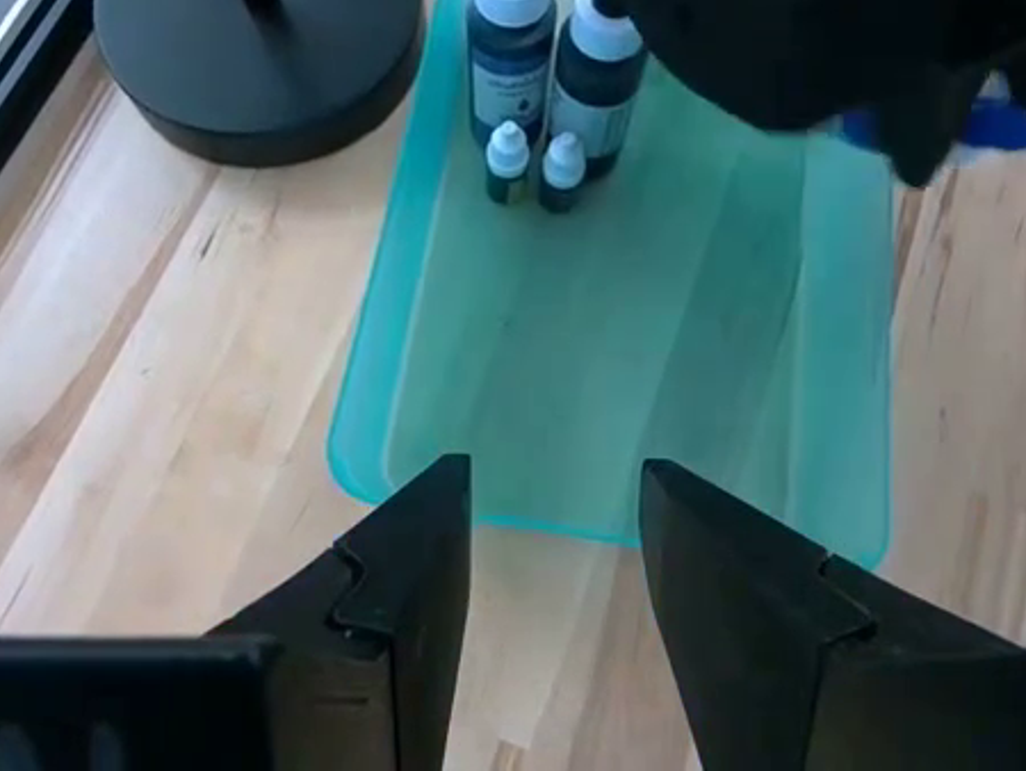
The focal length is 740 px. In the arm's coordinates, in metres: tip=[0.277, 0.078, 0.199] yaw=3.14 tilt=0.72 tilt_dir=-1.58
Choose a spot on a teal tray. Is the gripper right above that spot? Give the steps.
Teal tray: at (623, 361)
Where the gripper would land: (529, 594)
Offset right in the image: about 0.042 m
Offset up in the image: about 0.097 m
Image right, in the arm's axes = (cos(yaw), sin(yaw)) = (cos(3.14), sin(3.14)) = (-1.000, 0.002)
Image up, in the arm's axes = (-sin(yaw), cos(yaw)) = (-0.002, -1.000)
Move = offset right * image right + offset up * image up = 0.042 * (-1.000, 0.002) + 0.097 * (-0.002, -1.000) = (-0.042, -0.097) m
New position = tip + move = (0.277, 0.078) + (-0.042, -0.097) = (0.235, -0.019) m
Distance to move = sqrt((-0.042)^2 + (-0.097)^2) = 0.106 m
Lined up (within 0.02 m)? 0.106 >= 0.02, so no
